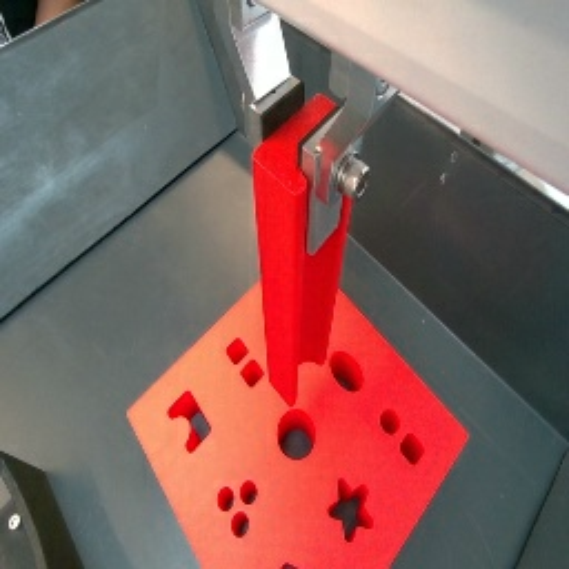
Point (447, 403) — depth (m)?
roughly 0.37 meters

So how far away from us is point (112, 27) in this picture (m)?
roughly 0.45 meters

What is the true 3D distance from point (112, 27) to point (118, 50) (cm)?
roughly 2 centimeters

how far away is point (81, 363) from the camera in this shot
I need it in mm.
roughly 405 millimeters

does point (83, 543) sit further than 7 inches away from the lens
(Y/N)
Y

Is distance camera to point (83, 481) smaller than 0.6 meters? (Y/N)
Y

